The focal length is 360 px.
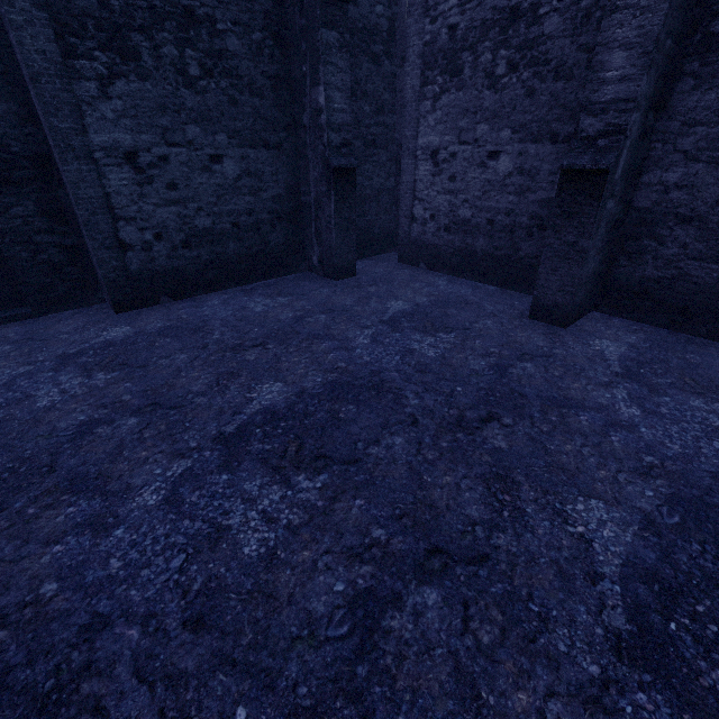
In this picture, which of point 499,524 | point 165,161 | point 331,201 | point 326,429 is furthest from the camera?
point 331,201

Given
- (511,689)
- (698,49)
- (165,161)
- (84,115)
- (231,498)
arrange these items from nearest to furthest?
1. (511,689)
2. (231,498)
3. (698,49)
4. (84,115)
5. (165,161)

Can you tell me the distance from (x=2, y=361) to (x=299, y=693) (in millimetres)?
5818

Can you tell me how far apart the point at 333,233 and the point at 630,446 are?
20.5ft

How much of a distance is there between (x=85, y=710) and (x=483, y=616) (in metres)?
2.14

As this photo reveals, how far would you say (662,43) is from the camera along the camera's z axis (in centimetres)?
415

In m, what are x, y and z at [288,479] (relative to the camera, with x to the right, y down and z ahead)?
(-0.61, 1.02, 3.07)

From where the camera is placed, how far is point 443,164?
7516mm

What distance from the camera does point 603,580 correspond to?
231 centimetres

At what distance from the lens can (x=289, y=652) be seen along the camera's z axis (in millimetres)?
1990

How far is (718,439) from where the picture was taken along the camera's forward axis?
3.43 meters

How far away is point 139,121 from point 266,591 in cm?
688

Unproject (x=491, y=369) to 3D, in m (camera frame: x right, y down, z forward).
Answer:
(1.70, 0.12, 4.62)

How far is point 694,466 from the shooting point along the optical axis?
10.3 feet

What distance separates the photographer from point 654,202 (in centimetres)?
521

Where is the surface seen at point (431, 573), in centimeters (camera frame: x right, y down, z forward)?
(48, 140, 236)

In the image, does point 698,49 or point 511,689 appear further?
point 698,49

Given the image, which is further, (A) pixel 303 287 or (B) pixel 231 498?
(A) pixel 303 287

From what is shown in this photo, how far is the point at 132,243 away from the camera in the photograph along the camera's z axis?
20.3 ft

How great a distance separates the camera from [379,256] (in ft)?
32.7

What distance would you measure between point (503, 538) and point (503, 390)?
1.98 meters

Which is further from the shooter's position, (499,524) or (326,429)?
(326,429)

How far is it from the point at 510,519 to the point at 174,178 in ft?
23.4
